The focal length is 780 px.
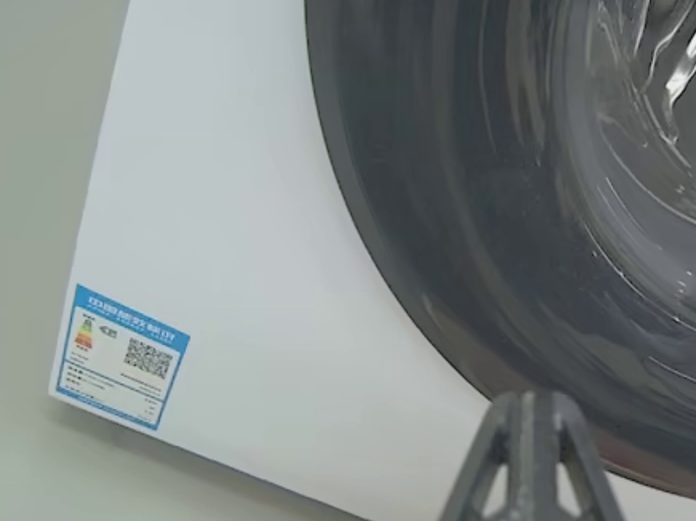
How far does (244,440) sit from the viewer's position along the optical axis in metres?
0.593

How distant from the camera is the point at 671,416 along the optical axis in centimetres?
43.2

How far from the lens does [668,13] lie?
37.5cm

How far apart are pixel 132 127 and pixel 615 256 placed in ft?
0.889

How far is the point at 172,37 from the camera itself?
17.06 inches

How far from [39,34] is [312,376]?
0.503m

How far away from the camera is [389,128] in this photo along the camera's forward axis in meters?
0.396

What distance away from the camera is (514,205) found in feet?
1.338

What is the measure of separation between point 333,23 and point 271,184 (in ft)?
0.372

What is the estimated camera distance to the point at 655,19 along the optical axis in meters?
0.376

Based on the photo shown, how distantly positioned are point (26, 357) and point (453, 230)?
352mm

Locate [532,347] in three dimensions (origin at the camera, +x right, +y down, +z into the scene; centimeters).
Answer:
(10.4, 4.9, 43.7)

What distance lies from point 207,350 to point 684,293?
312 mm

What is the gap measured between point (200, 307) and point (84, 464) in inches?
5.74

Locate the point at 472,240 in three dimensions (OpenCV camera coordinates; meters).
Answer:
(0.066, -0.011, 0.417)

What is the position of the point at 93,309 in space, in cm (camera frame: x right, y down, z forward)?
(-16.2, 3.5, 55.7)

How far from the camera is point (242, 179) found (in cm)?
46.7

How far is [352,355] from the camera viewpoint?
518 mm
